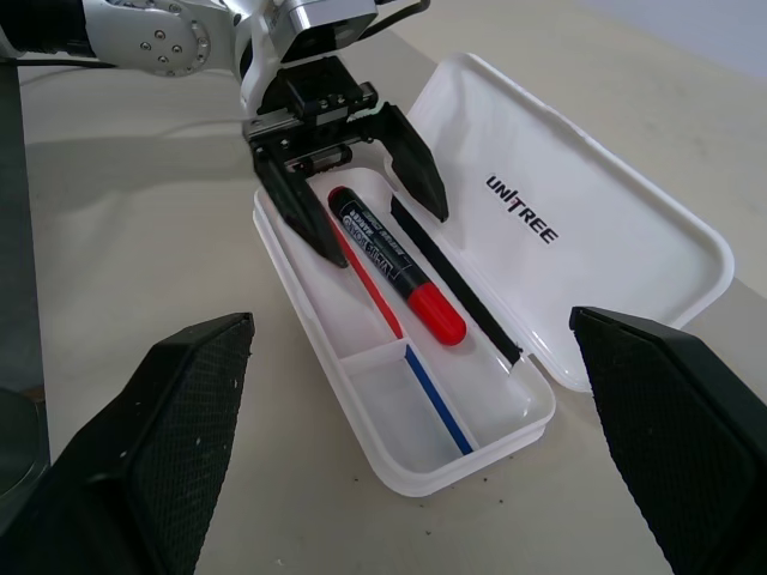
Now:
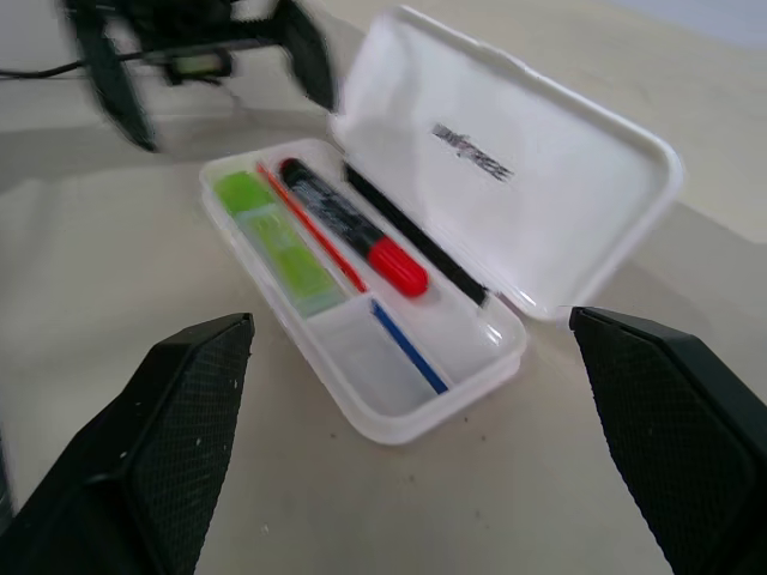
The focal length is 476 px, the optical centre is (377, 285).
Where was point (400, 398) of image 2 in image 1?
[423, 449]
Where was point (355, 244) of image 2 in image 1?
[397, 285]
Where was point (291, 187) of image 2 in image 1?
[342, 217]
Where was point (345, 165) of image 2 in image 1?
[397, 203]
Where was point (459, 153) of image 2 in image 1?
[510, 209]
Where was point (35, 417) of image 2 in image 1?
[80, 420]
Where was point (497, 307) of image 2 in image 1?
[529, 369]
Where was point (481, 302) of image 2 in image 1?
[514, 362]
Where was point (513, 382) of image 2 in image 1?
[537, 448]
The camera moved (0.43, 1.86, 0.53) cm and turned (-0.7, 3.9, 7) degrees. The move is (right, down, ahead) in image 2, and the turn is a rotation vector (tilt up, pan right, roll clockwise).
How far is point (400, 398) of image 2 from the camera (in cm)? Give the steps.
Same point in image 1: (423, 449)
Lens distortion: small
Corrected for the turn = (423, 449) rotated by (0.7, -3.9, -7) degrees = (409, 437)
Parallax in y = 437 - 398 = 39 px
Pixels from centre = 437 - 285 = 152 px
Depth = (focal length * move down - pixels from centre * move ahead) / parallax = (476 * 1.86 - 152 * 0.53) / 39 = (885.36 - 80.56) / 39 = 804.8 / 39 = 20.6 cm
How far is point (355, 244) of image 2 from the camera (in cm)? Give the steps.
Same point in image 1: (397, 285)
Lens distortion: small
Corrected for the turn = (397, 285) rotated by (0.7, -3.9, -7) degrees = (364, 279)
Parallax in y = 279 - 244 = 35 px
Pixels from centre = 279 - 285 = -6 px
Depth = (focal length * move down - pixels from centre * move ahead) / parallax = (476 * 1.86 - (-6) * 0.53) / 35 = (885.36 - (-3.18)) / 35 = 888.54 / 35 = 25.4 cm
